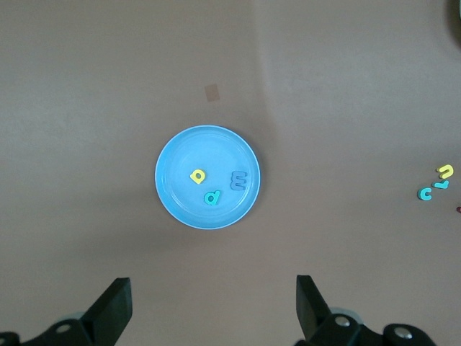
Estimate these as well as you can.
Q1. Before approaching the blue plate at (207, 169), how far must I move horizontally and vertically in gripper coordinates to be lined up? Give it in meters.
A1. It's 0.040 m left and 0.041 m up.

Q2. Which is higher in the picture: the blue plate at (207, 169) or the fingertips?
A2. The blue plate at (207, 169) is higher in the picture.

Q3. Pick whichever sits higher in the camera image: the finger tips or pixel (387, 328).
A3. In the camera image, the finger tips appear higher than pixel (387, 328).

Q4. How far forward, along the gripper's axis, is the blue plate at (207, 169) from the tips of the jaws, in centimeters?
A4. About 38.2 cm along the axis.

